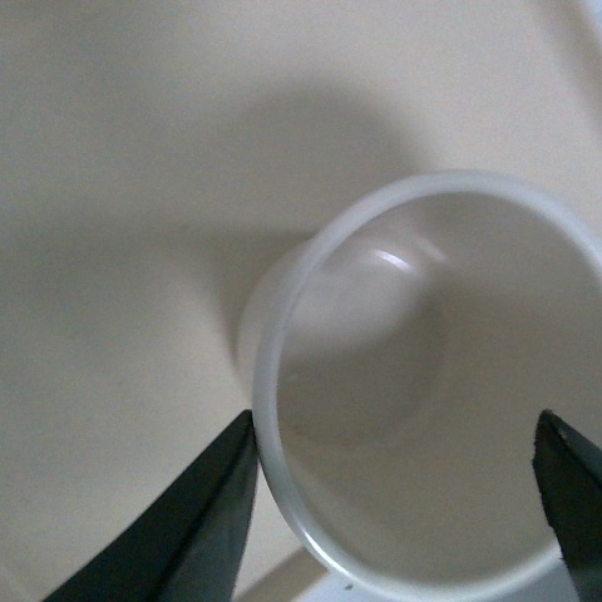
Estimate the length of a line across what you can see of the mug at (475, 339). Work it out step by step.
Real size ~ 10.0 cm
Edge pixels: (323, 564), (564, 210)
Apparent size = sqrt((564 - 323)**2 + (564 - 210)**2) = 428 px
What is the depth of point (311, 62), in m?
0.177
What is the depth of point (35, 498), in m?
0.160
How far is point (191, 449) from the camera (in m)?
0.170
